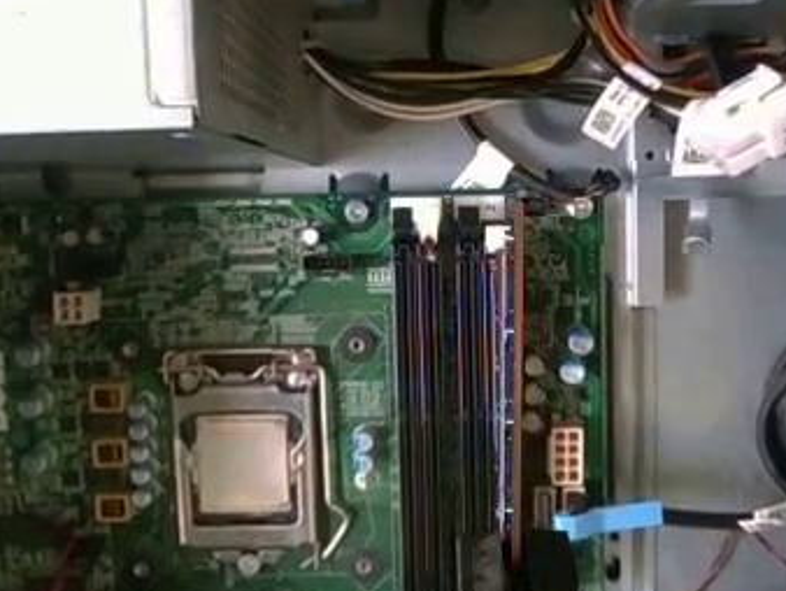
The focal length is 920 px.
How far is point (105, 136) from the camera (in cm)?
16.6
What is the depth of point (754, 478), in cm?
32.3
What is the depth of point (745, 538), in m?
0.322
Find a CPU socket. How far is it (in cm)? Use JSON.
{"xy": [245, 406], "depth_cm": 30.1}
